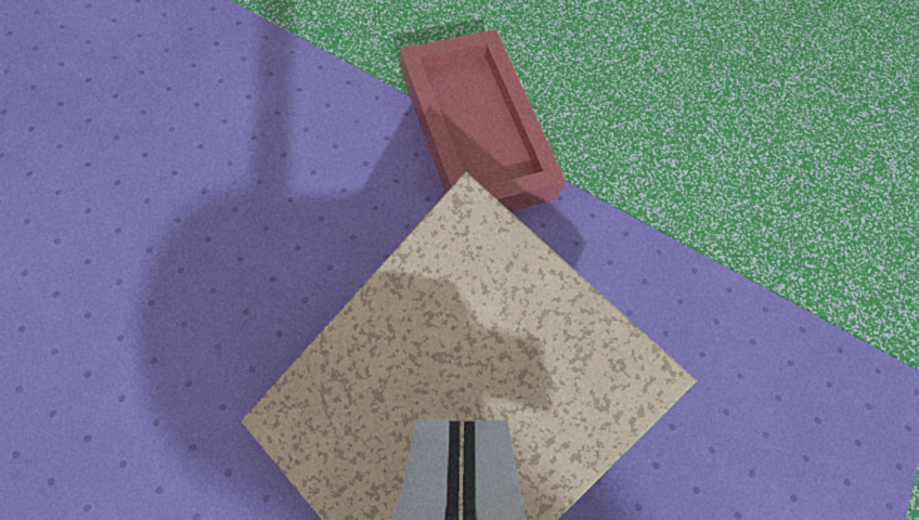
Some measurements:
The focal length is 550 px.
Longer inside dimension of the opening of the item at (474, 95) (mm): 71
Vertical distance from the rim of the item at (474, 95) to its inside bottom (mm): 8
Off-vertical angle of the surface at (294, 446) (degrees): 65
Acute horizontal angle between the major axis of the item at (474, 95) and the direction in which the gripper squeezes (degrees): 71
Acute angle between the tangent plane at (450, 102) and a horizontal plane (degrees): 0
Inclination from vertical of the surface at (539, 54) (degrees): 90
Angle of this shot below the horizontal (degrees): 67
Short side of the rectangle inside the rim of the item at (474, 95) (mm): 32
